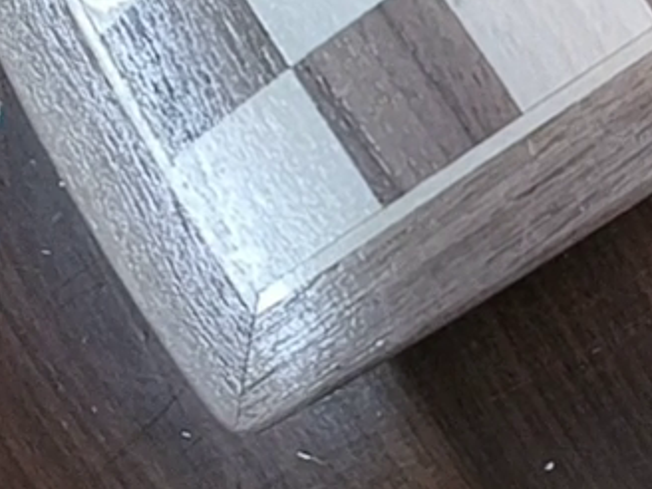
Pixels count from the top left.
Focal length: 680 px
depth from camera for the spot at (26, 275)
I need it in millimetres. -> 174
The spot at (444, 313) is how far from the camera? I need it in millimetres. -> 119
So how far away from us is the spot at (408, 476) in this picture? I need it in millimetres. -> 155
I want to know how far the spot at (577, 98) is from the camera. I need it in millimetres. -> 107
